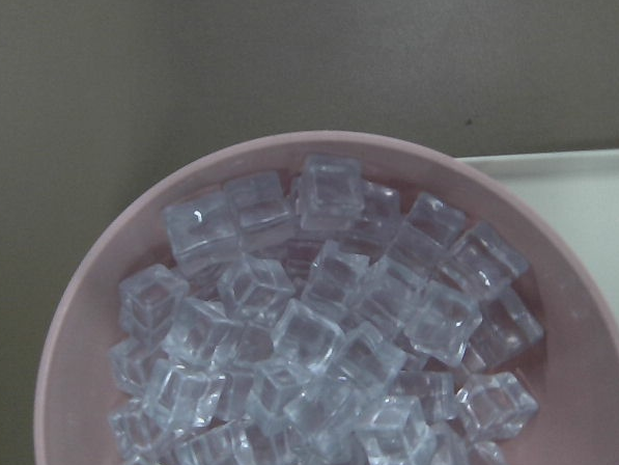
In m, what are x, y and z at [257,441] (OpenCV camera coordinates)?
(-0.022, 0.087, 0.202)

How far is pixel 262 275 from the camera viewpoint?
0.663 ft

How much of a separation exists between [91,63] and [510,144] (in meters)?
0.24

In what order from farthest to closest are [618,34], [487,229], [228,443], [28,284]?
1. [28,284]
2. [618,34]
3. [228,443]
4. [487,229]

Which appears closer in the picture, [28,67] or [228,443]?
[228,443]

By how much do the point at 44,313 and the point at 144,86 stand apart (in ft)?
0.47

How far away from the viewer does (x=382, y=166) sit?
0.562ft

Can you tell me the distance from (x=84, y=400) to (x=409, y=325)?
13.0cm

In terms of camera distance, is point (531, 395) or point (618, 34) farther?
point (618, 34)

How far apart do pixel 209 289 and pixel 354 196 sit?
0.07 m

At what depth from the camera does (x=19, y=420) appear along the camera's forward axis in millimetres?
280

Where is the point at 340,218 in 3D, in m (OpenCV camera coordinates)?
(0.012, -0.005, 0.180)

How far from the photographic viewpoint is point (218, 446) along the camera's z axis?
203mm

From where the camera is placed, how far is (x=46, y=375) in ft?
0.56

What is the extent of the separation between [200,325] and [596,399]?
14.9 centimetres

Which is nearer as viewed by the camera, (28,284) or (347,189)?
(347,189)

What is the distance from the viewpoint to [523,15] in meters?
0.25

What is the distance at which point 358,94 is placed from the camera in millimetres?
258

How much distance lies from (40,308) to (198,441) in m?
0.14

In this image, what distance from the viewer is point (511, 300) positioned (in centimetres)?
19.2

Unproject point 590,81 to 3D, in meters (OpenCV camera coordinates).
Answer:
(0.145, -0.078, 0.243)

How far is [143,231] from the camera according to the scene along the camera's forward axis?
7.02 inches

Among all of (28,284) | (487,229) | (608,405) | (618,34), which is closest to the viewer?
(608,405)
